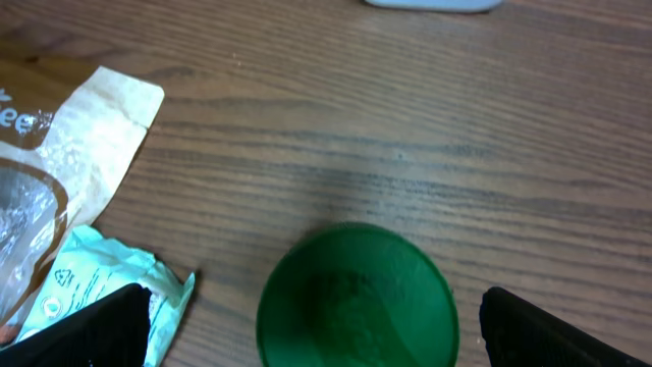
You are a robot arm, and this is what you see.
Question: Is the brown pouch located on the left relative to the gripper in this image? Write 1 for yes and 0 for no.
Answer: 1

Question: Is the green lid located on the left relative to the gripper in this image? Write 1 for yes and 0 for no.
Answer: 0

Question: Is the teal packet located on the left relative to the gripper in this image? Write 1 for yes and 0 for no.
Answer: 1

Question: Measure how far the brown pouch sits above or below the gripper's centerline in the wrist view. Answer in centimetres. Roughly is fine. Use a full sentence.
Answer: For the arm to point straight at the brown pouch, its up/down shift in the gripper's own frame is 3 cm up.

Question: Forward gap along the gripper's axis between gripper tips and the brown pouch, in centimetres? Roughly is fine. Use a full sentence.
Answer: The forward distance from the fingertips along the gripper's pointing direction to the brown pouch is 11 cm.

Question: In the direction the gripper is pointing, how far off is the teal packet, in centimetres? Roughly is fine. Use a full sentence.
Answer: Along the gripper's pointing direction, the teal packet lies ahead of the fingertips by 7 cm.

